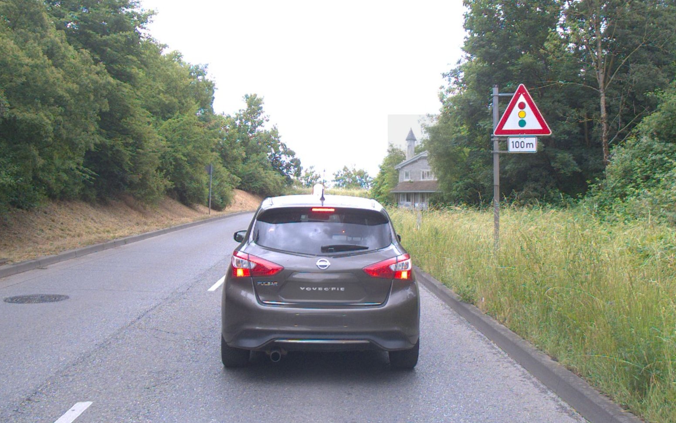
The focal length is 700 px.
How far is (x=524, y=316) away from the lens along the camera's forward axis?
7.46 meters

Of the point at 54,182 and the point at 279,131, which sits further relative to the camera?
the point at 279,131

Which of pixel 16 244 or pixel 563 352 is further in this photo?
pixel 16 244

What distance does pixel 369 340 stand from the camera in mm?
5756

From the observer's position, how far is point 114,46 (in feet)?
92.3

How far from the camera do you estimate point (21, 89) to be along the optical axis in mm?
14732

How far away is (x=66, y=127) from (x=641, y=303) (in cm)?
1410

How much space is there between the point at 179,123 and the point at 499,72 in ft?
50.8

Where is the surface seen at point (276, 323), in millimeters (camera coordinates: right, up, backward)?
(-502, -870, -5752)

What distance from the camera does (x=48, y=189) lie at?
21.6 meters

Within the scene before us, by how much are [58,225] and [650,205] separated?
53.5ft

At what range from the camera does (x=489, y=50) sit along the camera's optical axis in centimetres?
2975

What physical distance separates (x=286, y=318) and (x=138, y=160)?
25285mm

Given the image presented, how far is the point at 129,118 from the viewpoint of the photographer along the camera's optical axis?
87.0 ft

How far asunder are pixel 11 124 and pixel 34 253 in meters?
3.25

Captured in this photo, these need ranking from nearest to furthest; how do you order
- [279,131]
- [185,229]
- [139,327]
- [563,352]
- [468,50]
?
[563,352], [139,327], [185,229], [468,50], [279,131]

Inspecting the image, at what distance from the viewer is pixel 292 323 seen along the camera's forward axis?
571cm

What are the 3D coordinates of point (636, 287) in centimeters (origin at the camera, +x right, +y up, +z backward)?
(241, -58, -567)

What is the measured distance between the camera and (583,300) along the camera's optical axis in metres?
6.22

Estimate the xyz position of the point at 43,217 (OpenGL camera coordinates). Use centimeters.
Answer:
(-843, -16, -2012)

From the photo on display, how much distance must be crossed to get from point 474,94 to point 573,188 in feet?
19.8

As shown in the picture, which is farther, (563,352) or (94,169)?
(94,169)

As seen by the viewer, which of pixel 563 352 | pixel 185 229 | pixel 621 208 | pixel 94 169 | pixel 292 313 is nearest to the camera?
pixel 292 313
